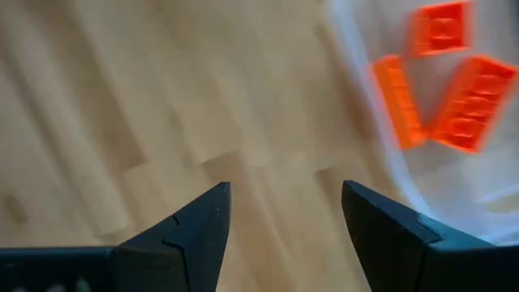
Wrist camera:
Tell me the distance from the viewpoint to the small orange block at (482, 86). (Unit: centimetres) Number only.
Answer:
18.6
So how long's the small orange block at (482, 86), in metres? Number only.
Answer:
0.065
